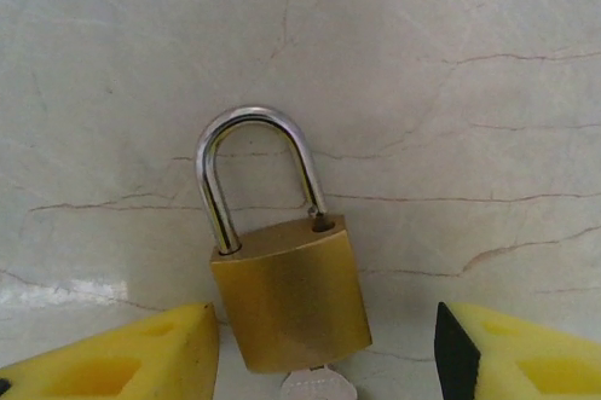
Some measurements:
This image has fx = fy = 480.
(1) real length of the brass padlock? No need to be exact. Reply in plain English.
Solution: The length of the brass padlock is about 5 cm.
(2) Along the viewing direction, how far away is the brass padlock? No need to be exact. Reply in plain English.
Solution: Measured from the camera, the brass padlock is 8 cm away.
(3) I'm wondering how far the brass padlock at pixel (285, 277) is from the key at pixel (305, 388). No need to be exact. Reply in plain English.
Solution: The brass padlock at pixel (285, 277) lies at a distance from the key at pixel (305, 388) of about 3 cm.
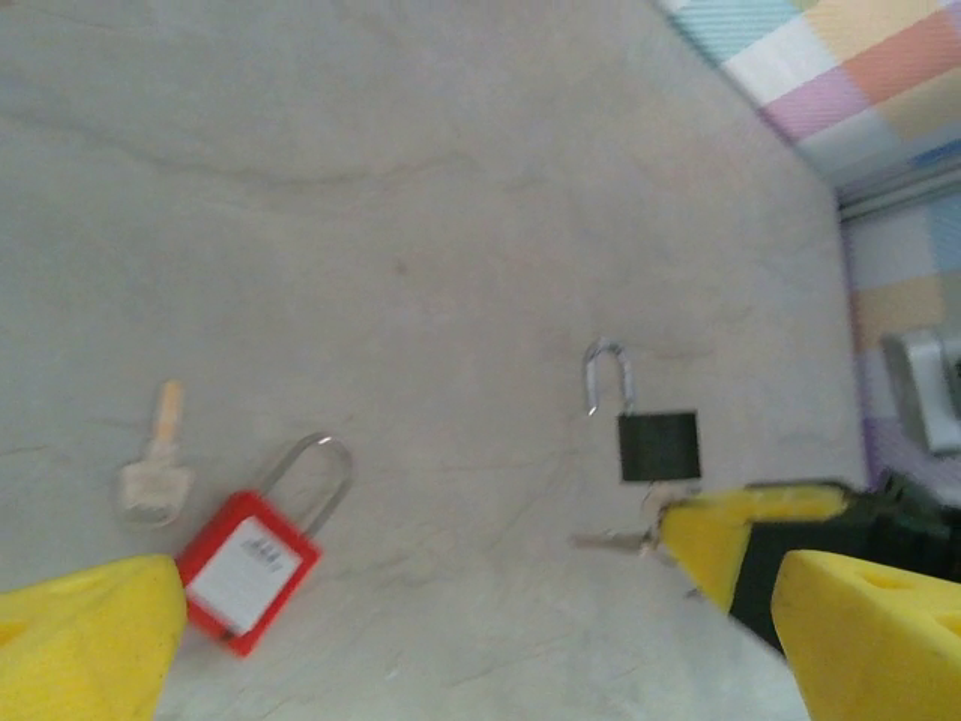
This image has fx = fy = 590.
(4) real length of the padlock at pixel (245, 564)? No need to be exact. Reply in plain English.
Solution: The length of the padlock at pixel (245, 564) is about 9 cm.
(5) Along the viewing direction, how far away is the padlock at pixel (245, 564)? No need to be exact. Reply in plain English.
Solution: Measured from the camera, the padlock at pixel (245, 564) is 21 cm away.
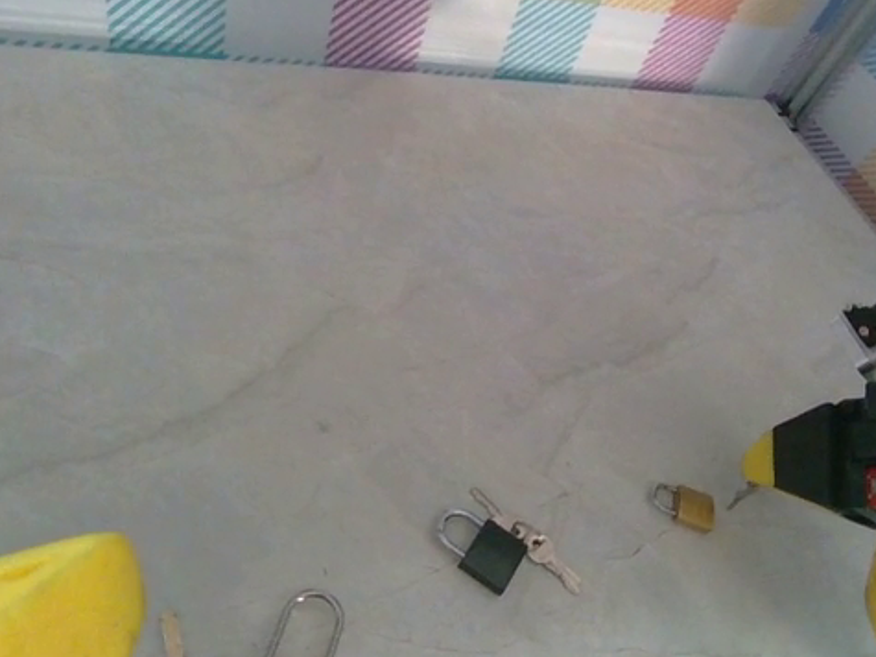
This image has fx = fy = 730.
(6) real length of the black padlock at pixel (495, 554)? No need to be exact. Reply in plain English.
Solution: The length of the black padlock at pixel (495, 554) is about 5 cm.
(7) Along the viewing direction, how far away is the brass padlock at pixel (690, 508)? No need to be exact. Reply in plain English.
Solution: Measured from the camera, the brass padlock at pixel (690, 508) is 46 cm away.
